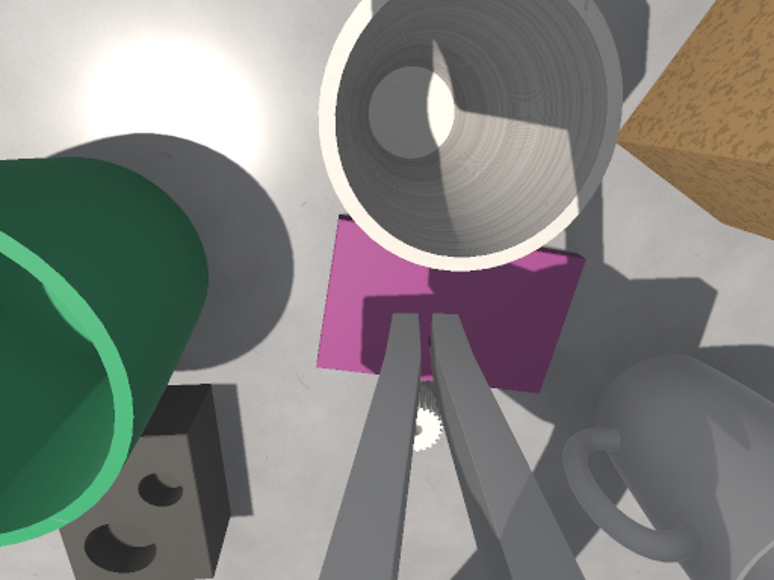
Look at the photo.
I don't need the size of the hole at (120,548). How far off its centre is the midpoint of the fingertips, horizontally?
approximately 16.9 centimeters
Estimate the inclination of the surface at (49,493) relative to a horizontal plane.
approximately 89°
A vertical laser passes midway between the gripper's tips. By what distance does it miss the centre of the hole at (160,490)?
approximately 13.2 centimeters
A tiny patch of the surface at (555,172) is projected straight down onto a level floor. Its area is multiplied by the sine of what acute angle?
approximately 4°
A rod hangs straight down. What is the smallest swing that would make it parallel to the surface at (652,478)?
approximately 2°
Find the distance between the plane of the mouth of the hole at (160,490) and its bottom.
approximately 1.1 centimeters
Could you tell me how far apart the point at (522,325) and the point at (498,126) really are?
approximately 9.6 centimeters
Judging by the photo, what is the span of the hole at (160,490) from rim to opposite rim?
approximately 1.8 centimeters
